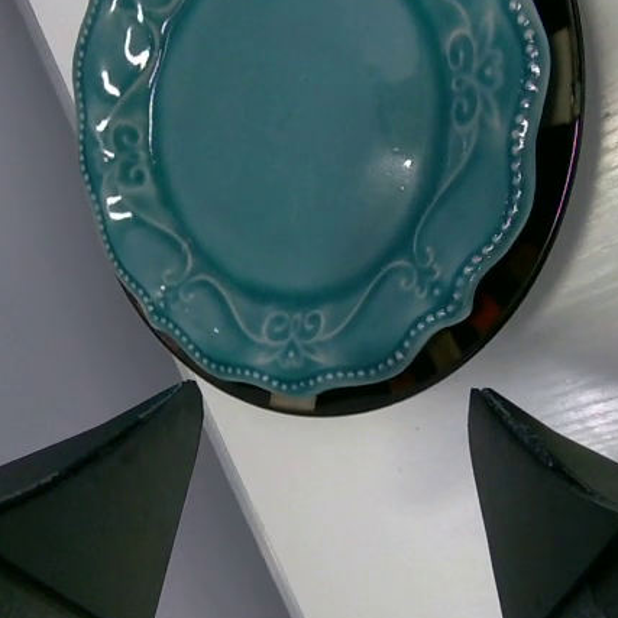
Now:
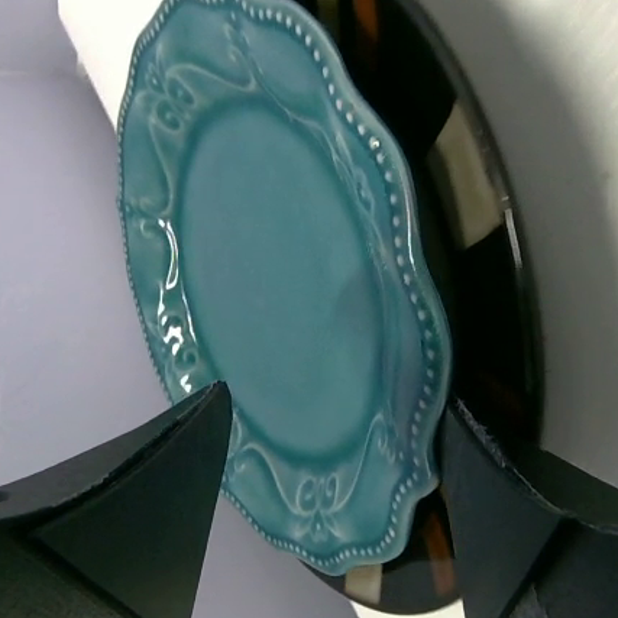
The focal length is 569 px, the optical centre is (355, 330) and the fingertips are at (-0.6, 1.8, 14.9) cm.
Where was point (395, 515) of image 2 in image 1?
[410, 341]
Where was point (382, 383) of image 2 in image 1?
[415, 233]
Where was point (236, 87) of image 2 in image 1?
out of view
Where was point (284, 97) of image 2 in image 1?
out of view
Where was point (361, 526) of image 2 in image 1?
[354, 352]
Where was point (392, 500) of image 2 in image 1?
[412, 328]
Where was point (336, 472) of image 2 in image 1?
[319, 310]
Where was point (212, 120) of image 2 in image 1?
out of view
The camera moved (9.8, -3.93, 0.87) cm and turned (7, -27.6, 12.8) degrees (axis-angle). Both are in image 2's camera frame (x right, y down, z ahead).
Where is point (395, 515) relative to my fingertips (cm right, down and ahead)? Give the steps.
Match in image 1: (410, 341)
Lens distortion: small
With the camera's turn undone = (410, 341) rotated by (-7, 27.6, -12.8) degrees = (736, 370)
Shift in x = 736 − 395 = 341 px
Pixels from centre = 736 − 355 = 381 px
Depth = (focal length × move right − pixels from centre × move ahead) / shift = (569 × 9.8 − 381 × 0.87) / 341 = (5576.2 − 331.47) / 341 = 5244.73 / 341 = 15.4 cm
Right of the camera = (x − centre x) × depth / focal length = (395 − 355) × 15.4 / 569 = 1.1 cm
Down from the camera = (y − centre y) × depth / focal length = (515 − 330) × 15.4 / 569 = 5.0 cm
Offset = (right, down, depth) − fingertips = (1.1, 5.0, 15.4) − (-0.6, 1.8, 14.9) = (1.7, 3.2, 0.5) cm
Between the fingers? no
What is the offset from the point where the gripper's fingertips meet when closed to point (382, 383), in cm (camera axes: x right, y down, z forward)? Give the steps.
Match in image 1: (415, 233)
Lens distortion: small
With the camera's turn undone = (415, 233) rotated by (-7, 27.6, -12.8) degrees = (706, 246)
Shift in x = 706 − 382 = 324 px
Pixels from centre = 706 − 355 = 351 px
Depth = (focal length × move right − pixels from centre × move ahead) / shift = (569 × 9.8 − 351 × 0.87) / 324 = (5576.2 − 305.37) / 324 = 5270.83 / 324 = 16.3 cm
Right of the camera = (x − centre x) × depth / focal length = (382 − 355) × 16.3 / 569 = 0.8 cm
Down from the camera = (y − centre y) × depth / focal length = (383 − 330) × 16.3 / 569 = 1.5 cm
Offset = (right, down, depth) − fingertips = (0.8, 1.5, 16.3) − (-0.6, 1.8, 14.9) = (1.4, -0.3, 1.4) cm
Between the fingers? maybe
